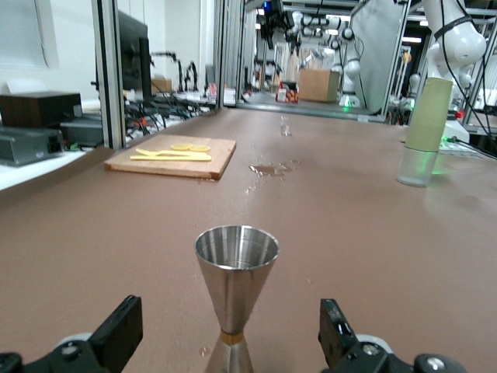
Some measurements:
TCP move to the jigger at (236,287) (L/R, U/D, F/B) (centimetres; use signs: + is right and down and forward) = 0.3, -1.1, -0.6
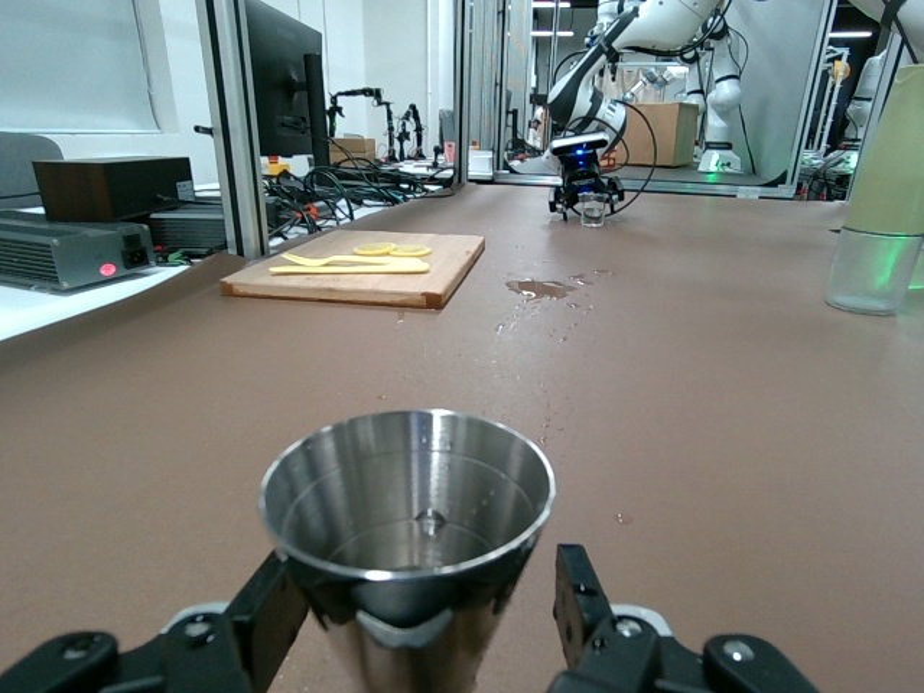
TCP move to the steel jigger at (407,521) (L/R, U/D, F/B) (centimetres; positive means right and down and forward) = -0.1, -3.3, -4.9
